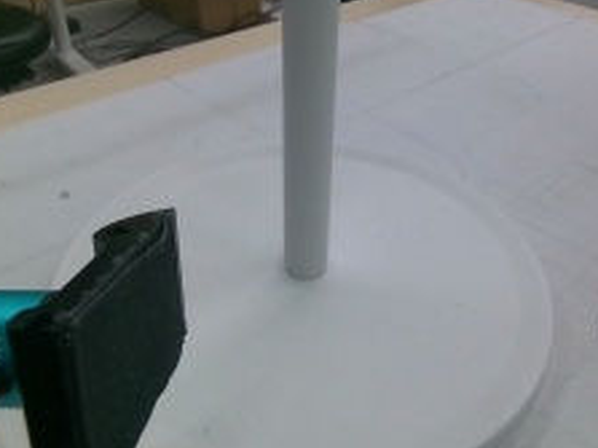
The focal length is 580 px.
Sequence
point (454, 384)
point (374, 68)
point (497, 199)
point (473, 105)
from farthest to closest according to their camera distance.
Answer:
point (374, 68) → point (473, 105) → point (497, 199) → point (454, 384)

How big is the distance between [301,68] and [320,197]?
53 millimetres

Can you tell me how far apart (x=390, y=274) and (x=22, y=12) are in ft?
3.78

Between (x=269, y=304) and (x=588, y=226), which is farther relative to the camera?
(x=588, y=226)

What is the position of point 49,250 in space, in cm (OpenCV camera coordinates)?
(-11.4, 1.2, 27.4)

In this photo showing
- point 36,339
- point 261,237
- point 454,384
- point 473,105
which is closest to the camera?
point 36,339

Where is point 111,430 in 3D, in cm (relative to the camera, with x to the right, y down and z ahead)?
(-2.4, 2.6, 7.6)

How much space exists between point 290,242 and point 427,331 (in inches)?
2.54

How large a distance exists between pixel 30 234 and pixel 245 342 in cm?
13.3

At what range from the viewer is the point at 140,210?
281mm

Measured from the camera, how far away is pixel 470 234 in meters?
0.27

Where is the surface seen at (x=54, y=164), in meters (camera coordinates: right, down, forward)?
(-0.136, -0.033, 0.335)

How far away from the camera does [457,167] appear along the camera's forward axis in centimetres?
34.0

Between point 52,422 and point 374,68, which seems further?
point 374,68

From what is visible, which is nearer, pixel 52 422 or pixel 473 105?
pixel 52 422

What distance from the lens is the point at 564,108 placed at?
40.8cm

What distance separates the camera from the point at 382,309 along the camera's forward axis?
23.1cm

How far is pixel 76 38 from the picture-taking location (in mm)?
2212

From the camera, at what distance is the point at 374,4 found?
60.8 cm

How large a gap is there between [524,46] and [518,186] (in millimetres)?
237

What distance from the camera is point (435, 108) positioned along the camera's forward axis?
1.322ft

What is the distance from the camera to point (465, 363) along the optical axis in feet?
0.68

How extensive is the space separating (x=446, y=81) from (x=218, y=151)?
0.676 feet
